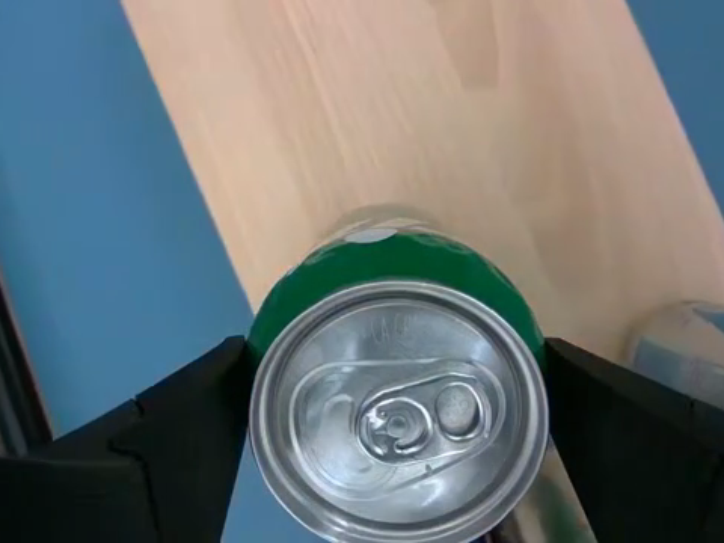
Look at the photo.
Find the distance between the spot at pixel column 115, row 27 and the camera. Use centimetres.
26.9 cm or so.
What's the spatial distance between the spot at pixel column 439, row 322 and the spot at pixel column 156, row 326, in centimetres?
Approximately 22.9 cm.
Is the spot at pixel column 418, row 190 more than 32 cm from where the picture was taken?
No
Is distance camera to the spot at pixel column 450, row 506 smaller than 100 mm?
Yes
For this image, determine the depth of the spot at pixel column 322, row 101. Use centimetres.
Roughly 21.3 cm from the viewpoint.
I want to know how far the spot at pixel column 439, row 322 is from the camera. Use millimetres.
Its depth is about 82 mm.
